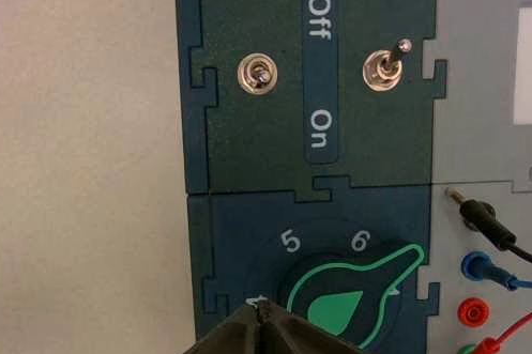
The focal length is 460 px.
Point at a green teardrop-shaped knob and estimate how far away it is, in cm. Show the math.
Position in the image: (348, 304)
Edges: (317, 298), (353, 315)
Apparent span = √((353 − 317)² + (315 − 298)²) = 40 px
Physical span ≈ 1.7 cm
Distance from the camera = focal length × physical span ÷ apparent span = 460 × 1.7 ÷ 40 = 19.6 cm
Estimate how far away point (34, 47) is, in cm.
27.0
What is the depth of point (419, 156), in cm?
20.1
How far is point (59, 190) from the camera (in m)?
0.285
